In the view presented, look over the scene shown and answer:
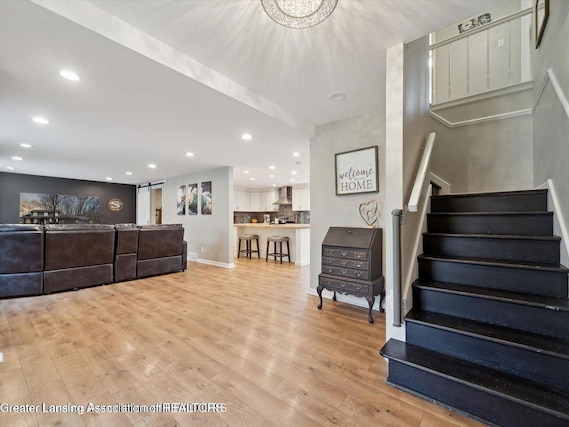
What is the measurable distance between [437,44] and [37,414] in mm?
5306

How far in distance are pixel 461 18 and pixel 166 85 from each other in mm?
2391

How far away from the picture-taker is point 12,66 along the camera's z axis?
6.64 ft

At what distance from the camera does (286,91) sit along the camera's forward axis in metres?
2.68

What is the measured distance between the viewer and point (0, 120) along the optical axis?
10.4ft

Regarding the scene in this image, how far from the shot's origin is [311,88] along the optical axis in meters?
2.60

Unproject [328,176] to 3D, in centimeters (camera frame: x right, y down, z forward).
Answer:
(62, -52, 345)

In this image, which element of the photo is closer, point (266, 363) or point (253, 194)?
point (266, 363)

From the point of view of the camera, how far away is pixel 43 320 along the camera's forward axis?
2.69 m

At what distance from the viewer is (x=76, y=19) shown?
1.54 metres

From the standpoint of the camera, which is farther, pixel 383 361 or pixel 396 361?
pixel 383 361

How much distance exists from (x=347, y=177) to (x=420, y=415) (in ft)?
8.08

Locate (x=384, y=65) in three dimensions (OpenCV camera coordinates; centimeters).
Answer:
(89, -131, 217)

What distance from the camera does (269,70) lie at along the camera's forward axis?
89.9 inches

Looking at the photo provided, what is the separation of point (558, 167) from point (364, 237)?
1632mm

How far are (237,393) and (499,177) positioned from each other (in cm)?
378

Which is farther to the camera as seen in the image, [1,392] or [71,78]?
[71,78]

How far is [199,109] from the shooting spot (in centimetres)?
280

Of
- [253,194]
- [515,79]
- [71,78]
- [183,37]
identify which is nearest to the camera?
[183,37]

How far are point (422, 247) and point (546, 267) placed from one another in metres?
0.80

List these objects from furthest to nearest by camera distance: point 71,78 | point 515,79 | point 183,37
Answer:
point 515,79 > point 71,78 > point 183,37

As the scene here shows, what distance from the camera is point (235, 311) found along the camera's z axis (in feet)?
9.62

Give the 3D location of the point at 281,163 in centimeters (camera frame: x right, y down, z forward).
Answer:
(-6, -115, 570)
